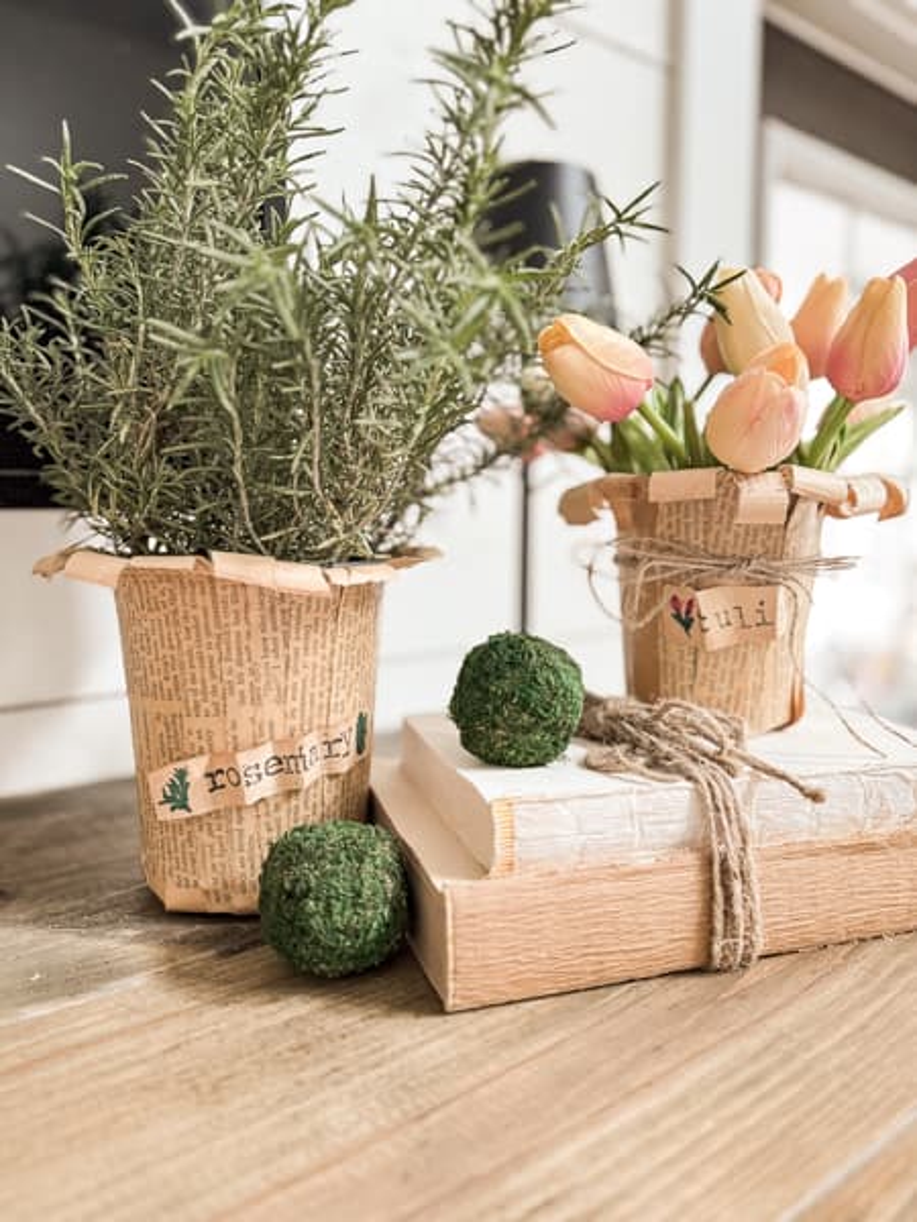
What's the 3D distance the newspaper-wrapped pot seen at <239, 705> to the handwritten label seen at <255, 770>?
2.3cm or so.
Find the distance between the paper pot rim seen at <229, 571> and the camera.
43.2cm, roughly.
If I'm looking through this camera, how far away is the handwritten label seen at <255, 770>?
It's roughly 46.3cm from the lens.
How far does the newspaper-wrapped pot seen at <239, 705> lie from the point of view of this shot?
Close to 46.1cm.
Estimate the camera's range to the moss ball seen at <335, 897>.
43.0cm from the camera.
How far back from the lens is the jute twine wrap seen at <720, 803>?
Maybe 45.4cm.
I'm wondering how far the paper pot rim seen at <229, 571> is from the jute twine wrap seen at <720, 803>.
The distance is about 17.9cm.
